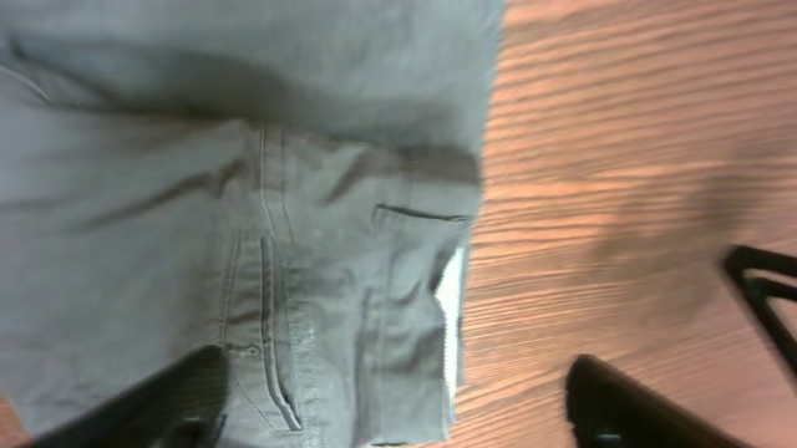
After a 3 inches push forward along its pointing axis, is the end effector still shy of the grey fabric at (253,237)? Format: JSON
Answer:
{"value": true}
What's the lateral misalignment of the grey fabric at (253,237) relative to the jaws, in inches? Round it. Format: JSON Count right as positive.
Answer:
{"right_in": -3}
